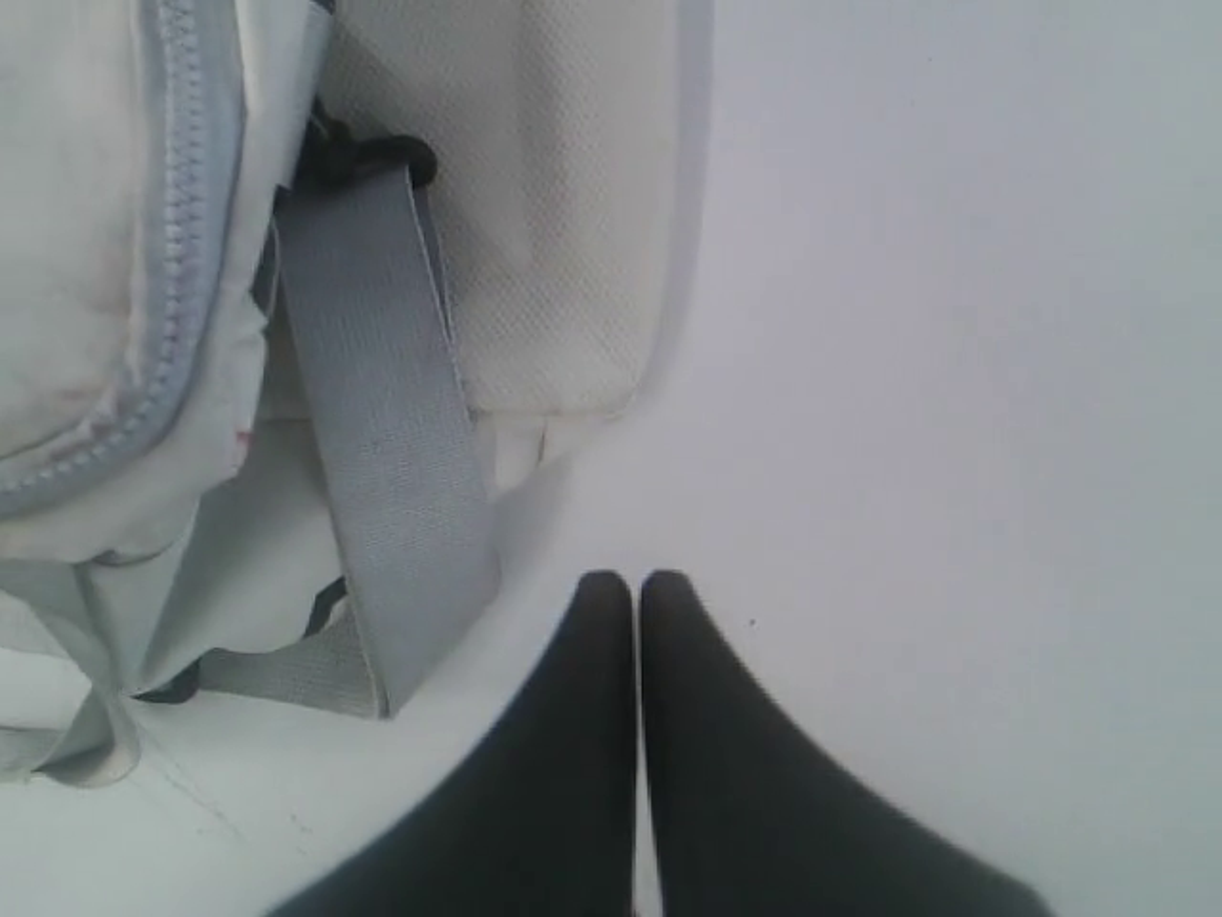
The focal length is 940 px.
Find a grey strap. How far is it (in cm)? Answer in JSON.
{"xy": [363, 295], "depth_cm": 23.6}
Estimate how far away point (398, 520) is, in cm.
24.3
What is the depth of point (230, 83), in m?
0.154
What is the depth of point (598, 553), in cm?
28.0
